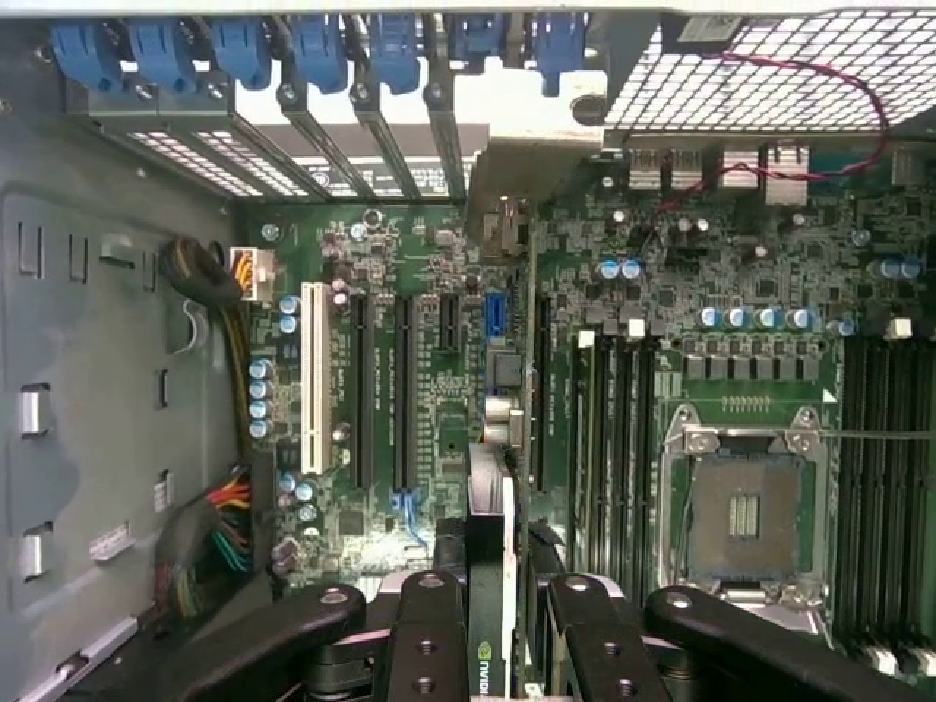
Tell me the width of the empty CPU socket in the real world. About 0.049 m
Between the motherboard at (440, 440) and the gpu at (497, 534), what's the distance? About 0.141 m
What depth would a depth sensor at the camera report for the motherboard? About 0.268 m
